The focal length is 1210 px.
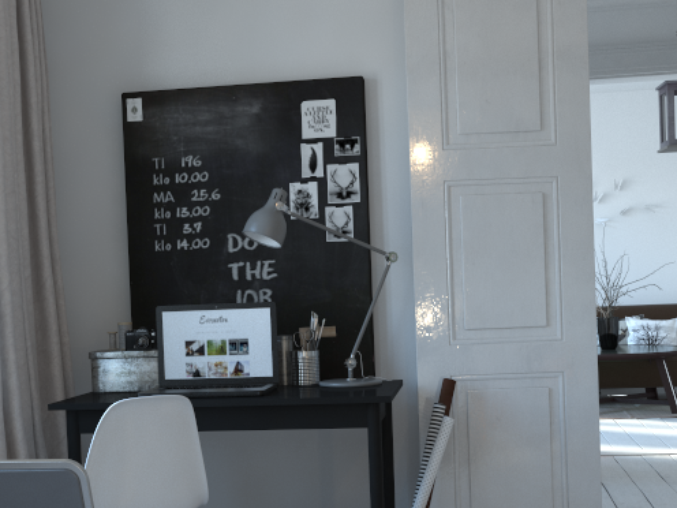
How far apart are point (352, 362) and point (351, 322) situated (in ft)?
0.90

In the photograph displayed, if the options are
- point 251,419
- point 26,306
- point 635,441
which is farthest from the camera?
point 635,441

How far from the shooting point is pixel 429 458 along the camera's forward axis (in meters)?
4.30

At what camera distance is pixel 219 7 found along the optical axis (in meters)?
4.78

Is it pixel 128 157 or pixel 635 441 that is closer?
pixel 128 157

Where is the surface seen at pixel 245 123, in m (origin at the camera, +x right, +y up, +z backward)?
(-0.36, 0.50, -4.70)

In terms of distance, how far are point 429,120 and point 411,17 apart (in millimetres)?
383

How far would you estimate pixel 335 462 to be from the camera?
4.69 m

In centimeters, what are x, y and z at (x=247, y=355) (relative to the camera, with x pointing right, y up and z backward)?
(-33, -37, -435)

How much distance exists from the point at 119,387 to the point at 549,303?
1.62 m

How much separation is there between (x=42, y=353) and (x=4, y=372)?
0.40 metres

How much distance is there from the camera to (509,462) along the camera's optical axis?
4.49 m

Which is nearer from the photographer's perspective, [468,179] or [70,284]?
[468,179]

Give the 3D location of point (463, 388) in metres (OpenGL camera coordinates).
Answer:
(0.46, -0.50, -4.50)

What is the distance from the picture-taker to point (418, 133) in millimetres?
4508

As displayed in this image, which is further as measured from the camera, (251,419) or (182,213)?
(182,213)

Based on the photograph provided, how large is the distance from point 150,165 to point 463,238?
4.10 feet

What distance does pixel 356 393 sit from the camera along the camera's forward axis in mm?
4000

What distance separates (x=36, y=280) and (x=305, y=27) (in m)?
1.42

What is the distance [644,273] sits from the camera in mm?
11441

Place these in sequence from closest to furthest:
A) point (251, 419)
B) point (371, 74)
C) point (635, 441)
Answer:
1. point (251, 419)
2. point (371, 74)
3. point (635, 441)

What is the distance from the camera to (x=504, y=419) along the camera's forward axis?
14.7 feet

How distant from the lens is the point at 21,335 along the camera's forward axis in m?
4.26
